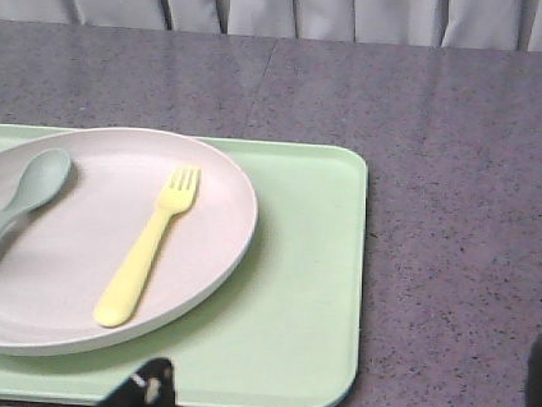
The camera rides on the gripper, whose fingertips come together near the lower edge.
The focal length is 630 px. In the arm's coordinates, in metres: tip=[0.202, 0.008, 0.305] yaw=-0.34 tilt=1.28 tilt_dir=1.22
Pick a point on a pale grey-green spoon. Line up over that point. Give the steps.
Pale grey-green spoon: pixel (42, 179)
Spot straight below the gripper: below the picture
Gap right in the picture ≈ -0.226 m
Gap up in the picture ≈ 0.328 m
Picture right, in the arm's axes = (cos(yaw), sin(yaw)) = (cos(-0.34), sin(-0.34)) = (0.943, -0.333)
Picture up, in the arm's axes = (-sin(yaw), cos(yaw)) = (0.333, 0.943)
Move = gap right × picture right + gap up × picture up = -0.226 × (0.943, -0.333) + 0.328 × (0.333, 0.943) = (-0.104, 0.385) m
Target = tip + move = (0.202, 0.008) + (-0.104, 0.385) = (0.098, 0.393) m
Distance to move = √((-0.104)² + 0.385²) = 0.399 m
Lined up already (within 0.02 m)? 0.399 ≥ 0.02, so no
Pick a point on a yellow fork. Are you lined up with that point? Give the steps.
Yellow fork: pixel (119, 298)
Spot straight below the gripper: below the picture
Gap right in the picture ≈ -0.140 m
Gap up in the picture ≈ 0.213 m
Picture right, in the arm's axes = (cos(yaw), sin(yaw)) = (cos(-0.34), sin(-0.34)) = (0.943, -0.333)
Picture up, in the arm's axes = (-sin(yaw), cos(yaw)) = (0.333, 0.943)
Move = gap right × picture right + gap up × picture up = -0.140 × (0.943, -0.333) + 0.213 × (0.333, 0.943) = (-0.061, 0.247) m
Target = tip + move = (0.202, 0.008) + (-0.061, 0.247) = (0.141, 0.255) m
Distance to move = √((-0.061)² + 0.247²) = 0.254 m
Lined up (within 0.02 m)? 0.254 ≥ 0.02, so no
